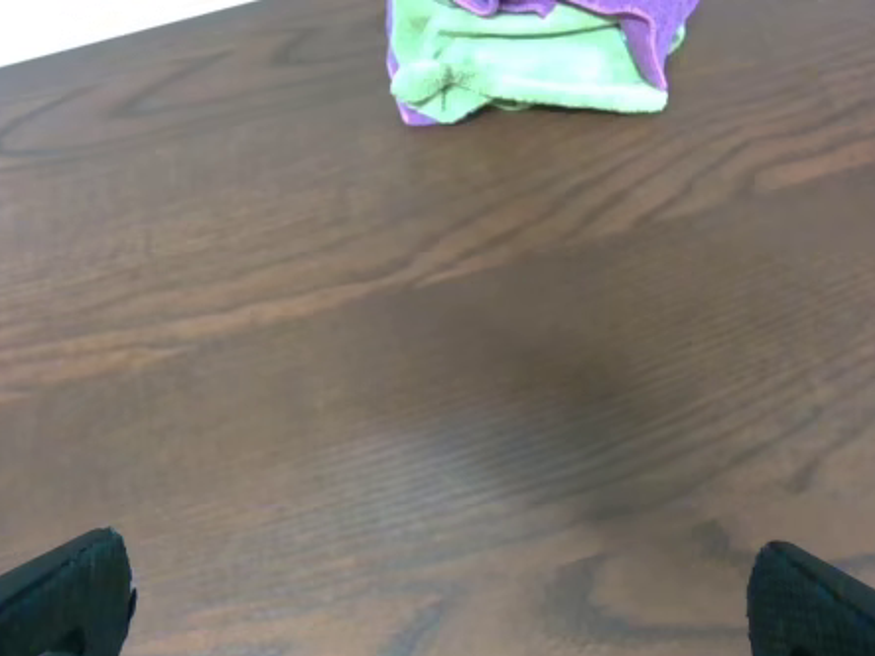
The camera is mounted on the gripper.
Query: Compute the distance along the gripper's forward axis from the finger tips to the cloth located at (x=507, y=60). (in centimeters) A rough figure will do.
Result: 38 centimeters
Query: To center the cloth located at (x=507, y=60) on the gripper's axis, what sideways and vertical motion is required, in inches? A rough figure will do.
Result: 2 inches to the right, then 3 inches up
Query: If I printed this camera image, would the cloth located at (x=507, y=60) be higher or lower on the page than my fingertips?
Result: higher
